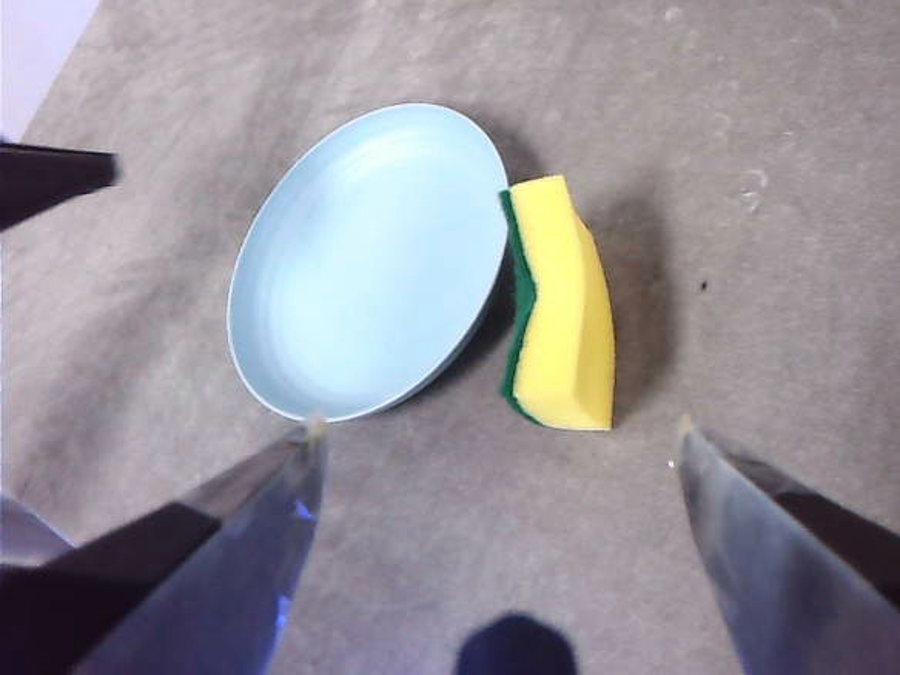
Query: What advance is still needed to bring the fingertips level with the sponge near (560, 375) in cm? Digits only.
Result: 12.6
Query: Give me the depth of the plate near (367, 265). Measure in cm. Digits only.
Result: 42.8
Query: You're trying to reach the sponge. Move left or right?
Result: right
Query: Side of the plate with respect to the end effector: left or right?
Result: left
